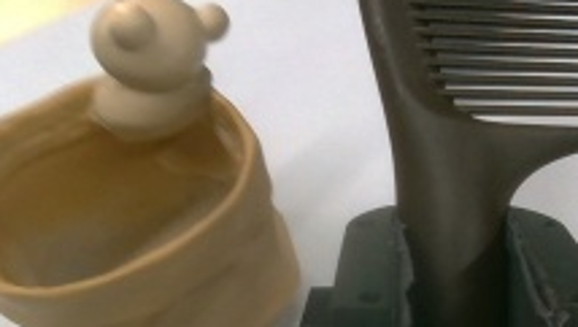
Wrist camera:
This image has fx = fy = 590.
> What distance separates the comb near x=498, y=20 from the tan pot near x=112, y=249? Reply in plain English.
About 0.159 m apart.
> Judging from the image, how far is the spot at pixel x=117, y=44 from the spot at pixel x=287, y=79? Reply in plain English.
About 0.142 m.
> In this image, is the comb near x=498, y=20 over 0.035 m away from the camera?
yes
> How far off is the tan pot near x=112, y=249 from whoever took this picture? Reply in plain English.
The tan pot near x=112, y=249 sits about 0.206 m away.
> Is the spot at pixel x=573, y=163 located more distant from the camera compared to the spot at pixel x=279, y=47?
no
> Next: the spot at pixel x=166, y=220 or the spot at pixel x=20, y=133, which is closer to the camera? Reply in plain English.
The spot at pixel x=20, y=133 is closer.
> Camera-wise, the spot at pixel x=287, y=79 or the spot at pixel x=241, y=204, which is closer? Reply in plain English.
The spot at pixel x=241, y=204, it seems.
